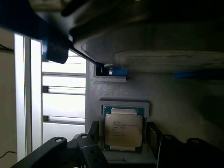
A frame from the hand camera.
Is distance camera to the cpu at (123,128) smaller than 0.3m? yes
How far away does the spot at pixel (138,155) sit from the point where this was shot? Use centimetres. 16.1
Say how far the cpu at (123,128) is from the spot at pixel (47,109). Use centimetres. 10.2
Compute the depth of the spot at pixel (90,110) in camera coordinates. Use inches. 6.5
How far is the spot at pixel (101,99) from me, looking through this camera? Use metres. 0.163
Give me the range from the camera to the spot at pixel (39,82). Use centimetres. 17.4
